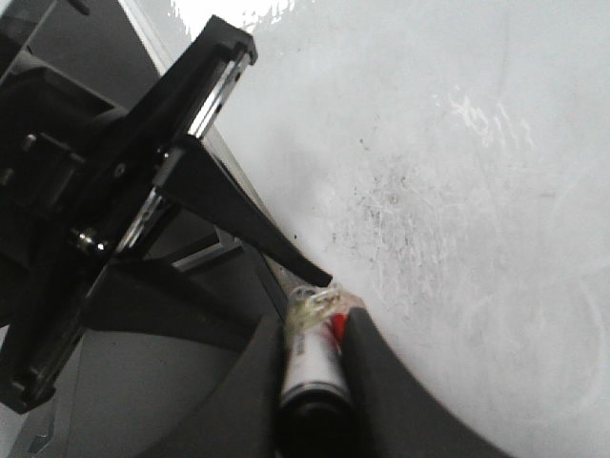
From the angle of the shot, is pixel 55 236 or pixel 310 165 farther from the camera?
pixel 310 165

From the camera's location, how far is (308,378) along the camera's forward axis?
8.2cm

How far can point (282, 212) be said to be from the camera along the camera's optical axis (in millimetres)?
304

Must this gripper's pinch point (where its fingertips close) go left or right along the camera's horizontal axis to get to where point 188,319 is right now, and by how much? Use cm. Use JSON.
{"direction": "left", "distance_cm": 4.2}

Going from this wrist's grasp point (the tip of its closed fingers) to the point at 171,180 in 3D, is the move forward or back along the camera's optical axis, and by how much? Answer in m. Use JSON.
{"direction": "forward", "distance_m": 0.042}

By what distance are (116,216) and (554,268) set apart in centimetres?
16.2

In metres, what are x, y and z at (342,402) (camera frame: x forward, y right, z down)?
(0.074, 0.005, 0.029)

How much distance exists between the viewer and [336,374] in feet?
0.270

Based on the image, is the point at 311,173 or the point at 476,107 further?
the point at 311,173

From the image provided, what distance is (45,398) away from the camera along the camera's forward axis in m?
0.175

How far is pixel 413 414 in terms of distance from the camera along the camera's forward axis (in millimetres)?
70

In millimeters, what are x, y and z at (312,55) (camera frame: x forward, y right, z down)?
(294, 2, -103)

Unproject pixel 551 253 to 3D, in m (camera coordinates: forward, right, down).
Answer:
(0.181, 0.093, 0.013)

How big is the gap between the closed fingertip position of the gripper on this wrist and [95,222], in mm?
88

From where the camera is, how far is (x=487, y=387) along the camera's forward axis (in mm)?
195

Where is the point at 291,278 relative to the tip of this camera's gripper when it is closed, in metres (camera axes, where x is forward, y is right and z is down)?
(0.170, -0.012, 0.005)

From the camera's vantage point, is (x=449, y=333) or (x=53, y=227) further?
(x=449, y=333)

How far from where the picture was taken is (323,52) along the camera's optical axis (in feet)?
0.942

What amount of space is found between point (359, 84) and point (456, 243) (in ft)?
0.353

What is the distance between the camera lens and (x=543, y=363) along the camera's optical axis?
0.590 ft

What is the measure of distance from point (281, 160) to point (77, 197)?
0.569ft

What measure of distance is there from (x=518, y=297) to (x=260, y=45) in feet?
0.815

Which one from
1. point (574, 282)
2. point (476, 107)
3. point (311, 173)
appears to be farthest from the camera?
point (311, 173)

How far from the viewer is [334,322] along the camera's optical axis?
10.2cm

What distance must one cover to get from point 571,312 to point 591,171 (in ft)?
0.173

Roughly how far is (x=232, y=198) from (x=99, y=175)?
43 millimetres

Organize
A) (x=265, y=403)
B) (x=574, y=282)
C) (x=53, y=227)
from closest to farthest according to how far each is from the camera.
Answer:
(x=265, y=403) < (x=53, y=227) < (x=574, y=282)
